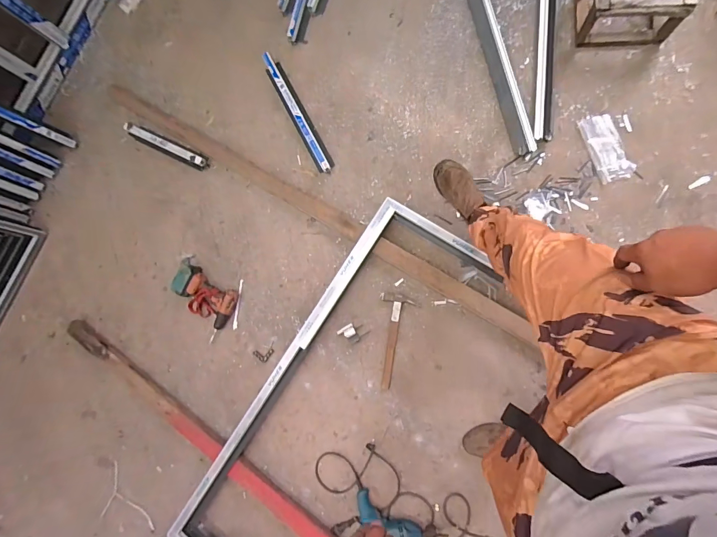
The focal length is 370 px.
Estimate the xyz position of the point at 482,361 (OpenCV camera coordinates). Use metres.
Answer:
(0.409, 0.307, 1.226)

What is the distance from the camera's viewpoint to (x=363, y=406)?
1276 millimetres

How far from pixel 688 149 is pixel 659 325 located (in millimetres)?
1034

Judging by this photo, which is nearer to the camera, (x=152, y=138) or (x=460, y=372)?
(x=460, y=372)

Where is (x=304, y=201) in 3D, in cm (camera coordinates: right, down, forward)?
(-19.7, -24.4, 136.2)

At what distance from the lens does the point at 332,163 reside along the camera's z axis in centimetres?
134.7

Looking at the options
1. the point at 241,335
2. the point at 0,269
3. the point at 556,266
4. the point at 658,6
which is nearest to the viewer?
the point at 556,266

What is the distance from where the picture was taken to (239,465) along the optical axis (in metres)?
1.36

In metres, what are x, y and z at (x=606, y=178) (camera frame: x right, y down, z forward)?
(0.779, -0.283, 1.168)

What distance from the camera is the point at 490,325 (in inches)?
47.44

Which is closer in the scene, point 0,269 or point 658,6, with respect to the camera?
point 658,6

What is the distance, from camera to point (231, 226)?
1.45 m

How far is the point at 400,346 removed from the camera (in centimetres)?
126.2

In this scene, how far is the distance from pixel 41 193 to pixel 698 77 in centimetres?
249.5

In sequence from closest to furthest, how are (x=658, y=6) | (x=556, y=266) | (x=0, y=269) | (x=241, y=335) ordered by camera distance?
(x=556, y=266) < (x=658, y=6) < (x=241, y=335) < (x=0, y=269)

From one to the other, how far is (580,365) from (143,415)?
5.352 ft

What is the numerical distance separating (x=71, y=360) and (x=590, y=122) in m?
2.23

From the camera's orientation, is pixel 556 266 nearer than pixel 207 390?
Yes

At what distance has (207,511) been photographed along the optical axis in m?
1.38

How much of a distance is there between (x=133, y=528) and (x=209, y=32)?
79.01 inches

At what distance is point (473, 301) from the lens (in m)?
1.23

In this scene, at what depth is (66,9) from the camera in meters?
1.42

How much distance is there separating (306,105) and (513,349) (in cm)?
111.4
